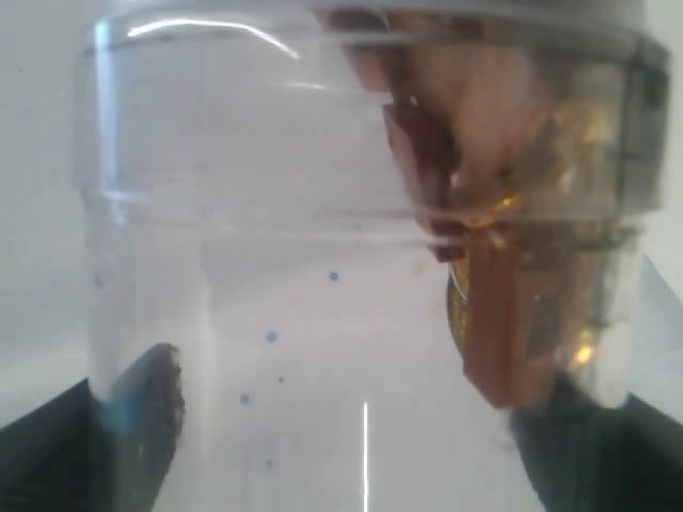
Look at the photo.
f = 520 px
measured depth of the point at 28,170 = 405 mm
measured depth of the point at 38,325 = 399 mm
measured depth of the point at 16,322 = 397 mm
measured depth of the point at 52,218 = 407 mm
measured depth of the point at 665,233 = 444 mm
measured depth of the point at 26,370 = 394 mm
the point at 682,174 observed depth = 386 mm
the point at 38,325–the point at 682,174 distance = 489 mm
